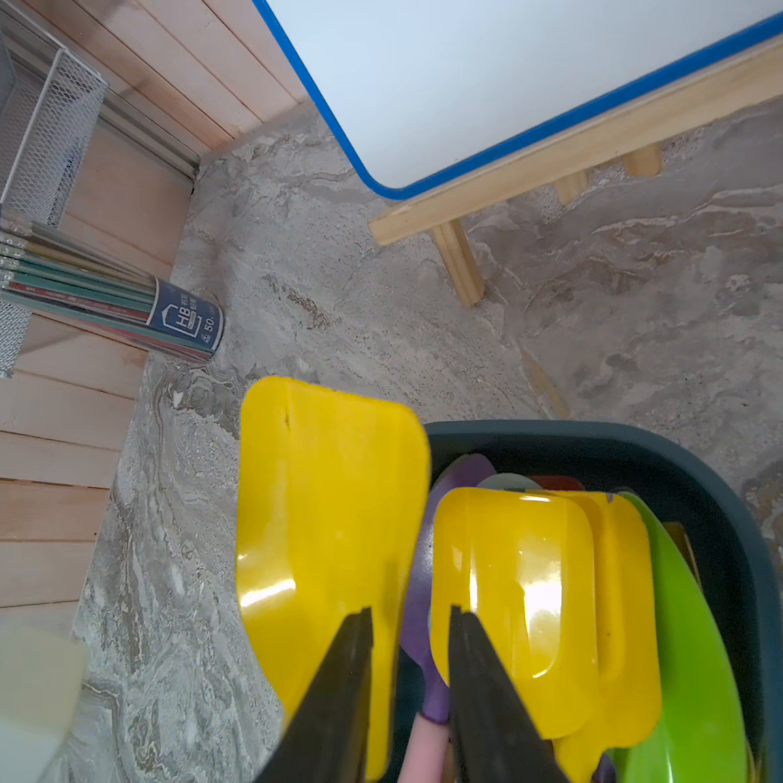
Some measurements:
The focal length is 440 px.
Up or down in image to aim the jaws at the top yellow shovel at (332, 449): up
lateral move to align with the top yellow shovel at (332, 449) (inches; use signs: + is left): 1.0
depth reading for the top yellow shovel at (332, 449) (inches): 5.1
